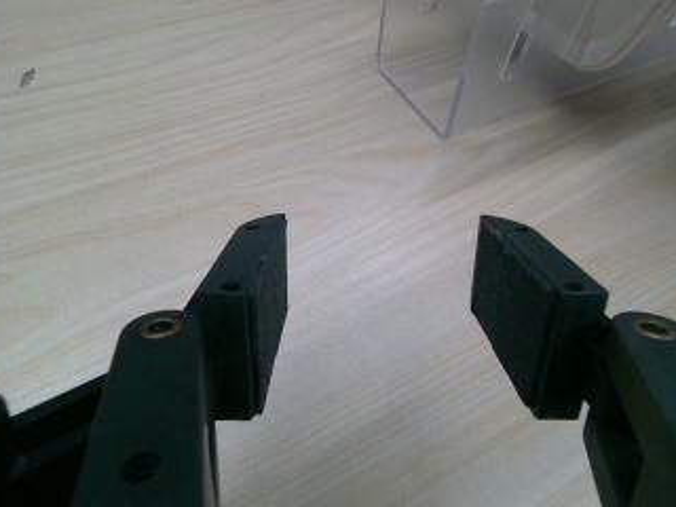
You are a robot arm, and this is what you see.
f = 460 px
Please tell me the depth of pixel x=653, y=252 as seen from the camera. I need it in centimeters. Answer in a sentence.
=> Seen from the camera, pixel x=653, y=252 lies at a depth of 18.9 centimeters.
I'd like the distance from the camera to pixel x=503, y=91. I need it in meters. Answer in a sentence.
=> From the viewpoint of this photo, pixel x=503, y=91 is 0.215 meters away.
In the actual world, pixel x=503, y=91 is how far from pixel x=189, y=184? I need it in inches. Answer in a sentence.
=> A straight line from pixel x=503, y=91 to pixel x=189, y=184 would be 6.0 inches long.
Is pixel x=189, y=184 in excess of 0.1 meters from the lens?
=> yep
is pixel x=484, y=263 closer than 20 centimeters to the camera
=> yep
